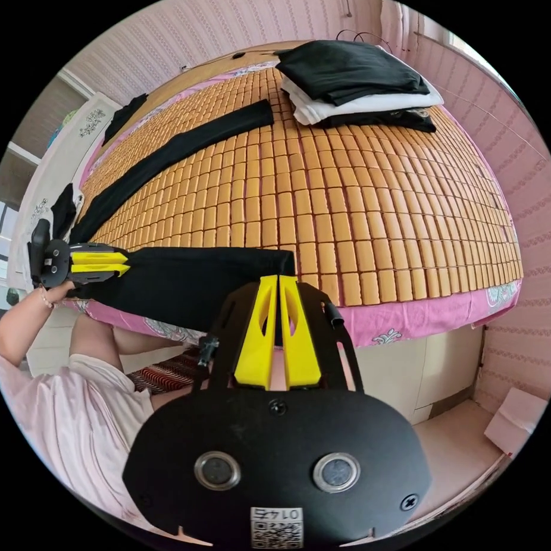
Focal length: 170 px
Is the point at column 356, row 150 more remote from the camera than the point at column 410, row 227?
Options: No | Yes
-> Yes
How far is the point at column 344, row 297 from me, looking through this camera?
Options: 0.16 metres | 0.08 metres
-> 0.16 metres
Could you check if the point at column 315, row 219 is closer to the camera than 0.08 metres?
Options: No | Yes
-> No
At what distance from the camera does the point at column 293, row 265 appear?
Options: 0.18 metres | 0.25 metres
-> 0.18 metres
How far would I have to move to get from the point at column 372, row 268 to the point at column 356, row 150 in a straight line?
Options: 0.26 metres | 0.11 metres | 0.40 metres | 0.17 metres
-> 0.17 metres
